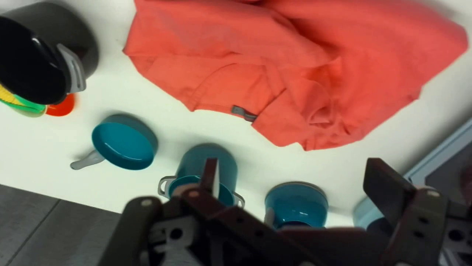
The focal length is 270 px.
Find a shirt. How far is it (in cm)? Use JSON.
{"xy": [280, 70], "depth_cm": 35.5}
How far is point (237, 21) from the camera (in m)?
0.289
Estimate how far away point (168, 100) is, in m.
0.439
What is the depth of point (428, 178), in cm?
39.8
